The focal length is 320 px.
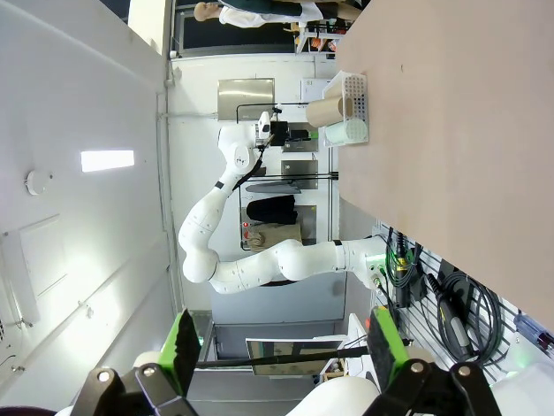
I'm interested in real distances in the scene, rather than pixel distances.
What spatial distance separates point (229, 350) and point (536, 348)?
16.289ft

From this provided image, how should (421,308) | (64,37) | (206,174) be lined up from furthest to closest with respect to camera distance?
(206,174) → (64,37) → (421,308)

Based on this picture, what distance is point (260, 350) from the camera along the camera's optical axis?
1.03m

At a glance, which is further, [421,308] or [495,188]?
[421,308]

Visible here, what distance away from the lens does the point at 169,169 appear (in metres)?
4.15

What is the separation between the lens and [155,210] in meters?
3.58

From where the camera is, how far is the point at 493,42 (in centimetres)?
31.0

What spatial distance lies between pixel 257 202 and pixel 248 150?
308.6 centimetres

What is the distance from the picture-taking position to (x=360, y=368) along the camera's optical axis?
3.858 feet

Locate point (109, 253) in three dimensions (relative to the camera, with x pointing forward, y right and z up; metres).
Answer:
(2.394, -1.389, -0.367)

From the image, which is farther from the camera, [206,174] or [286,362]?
[206,174]

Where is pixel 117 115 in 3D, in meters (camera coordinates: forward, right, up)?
(2.680, -1.496, 0.876)

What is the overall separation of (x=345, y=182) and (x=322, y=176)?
10.209ft

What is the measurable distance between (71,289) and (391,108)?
2.08 metres

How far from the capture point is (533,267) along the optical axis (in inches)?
10.90

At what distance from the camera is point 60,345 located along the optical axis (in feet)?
4.90

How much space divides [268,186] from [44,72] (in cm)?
306.5

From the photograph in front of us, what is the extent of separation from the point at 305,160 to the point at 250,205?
0.93m

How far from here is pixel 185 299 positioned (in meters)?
4.18

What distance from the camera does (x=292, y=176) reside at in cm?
422.6

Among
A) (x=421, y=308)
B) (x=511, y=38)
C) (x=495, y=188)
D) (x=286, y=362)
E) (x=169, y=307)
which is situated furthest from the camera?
(x=169, y=307)

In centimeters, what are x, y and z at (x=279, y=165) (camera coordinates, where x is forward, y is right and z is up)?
(421.0, 3.5, 55.2)

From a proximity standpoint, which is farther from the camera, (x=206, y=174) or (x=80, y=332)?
(x=206, y=174)
